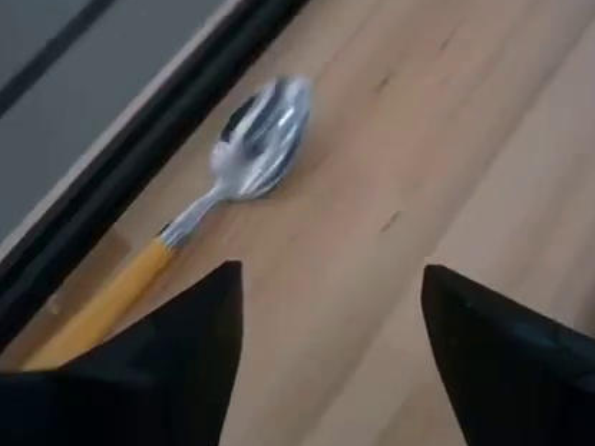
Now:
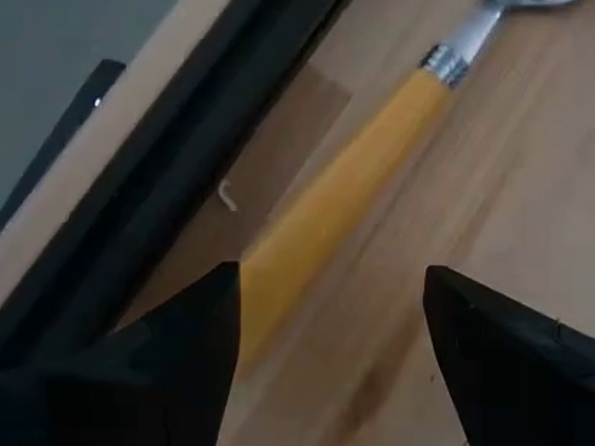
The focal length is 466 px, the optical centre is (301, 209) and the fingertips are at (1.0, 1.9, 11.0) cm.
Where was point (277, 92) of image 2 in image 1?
[90, 243]
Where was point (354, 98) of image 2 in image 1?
[131, 250]
